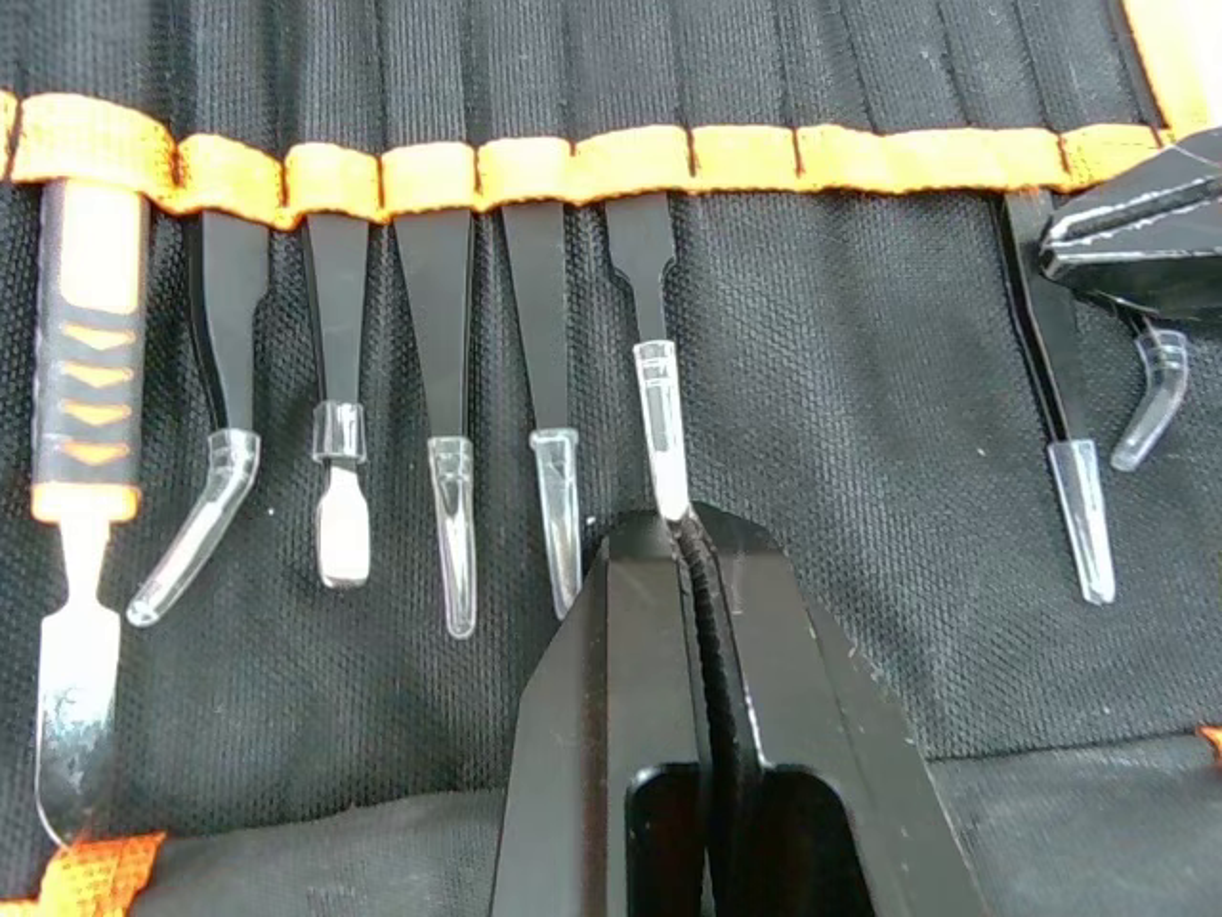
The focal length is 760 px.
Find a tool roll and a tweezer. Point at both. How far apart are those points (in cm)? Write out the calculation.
Tool roll: at (837, 148), depth ≈ 11.6 cm
Tweezer: at (434, 239), depth ≈ 10.6 cm
Offset across the image ≈ 6.2 cm
Depth offset = 11.6 − 10.6 = 1.0 cm
Straight-line distance = √(offset across the image² + depth offset²) = √(6.2² + 1.0²) = 6.3 cm
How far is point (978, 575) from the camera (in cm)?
10.3
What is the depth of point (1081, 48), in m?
0.129
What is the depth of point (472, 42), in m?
0.118
